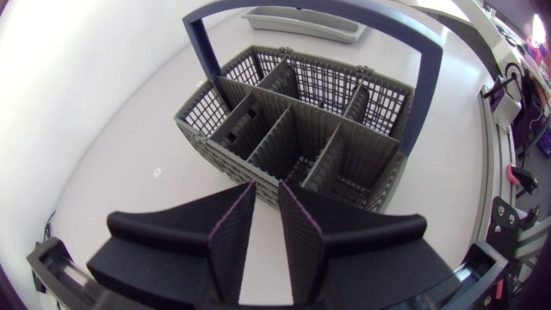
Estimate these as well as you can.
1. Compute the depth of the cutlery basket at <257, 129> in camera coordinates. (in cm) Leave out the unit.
23.9
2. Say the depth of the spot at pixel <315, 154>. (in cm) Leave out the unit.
23.0
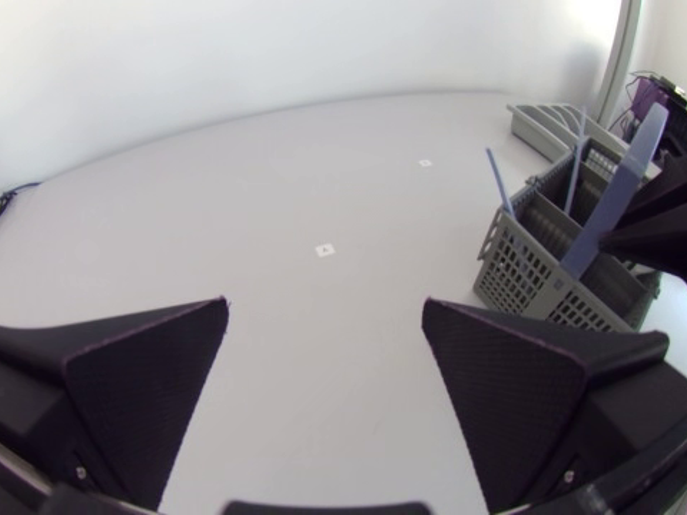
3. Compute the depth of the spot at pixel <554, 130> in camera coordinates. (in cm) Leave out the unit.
53.1
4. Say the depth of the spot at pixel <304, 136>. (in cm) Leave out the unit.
51.2
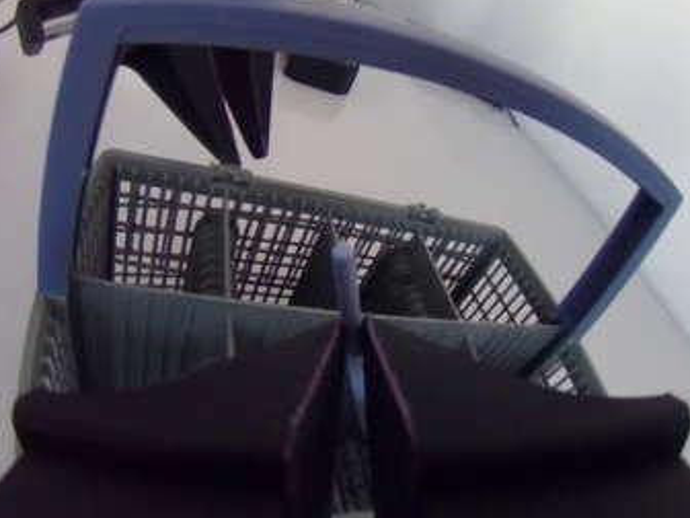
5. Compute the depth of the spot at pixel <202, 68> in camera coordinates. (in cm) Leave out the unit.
17.8
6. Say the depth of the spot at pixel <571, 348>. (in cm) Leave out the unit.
21.2
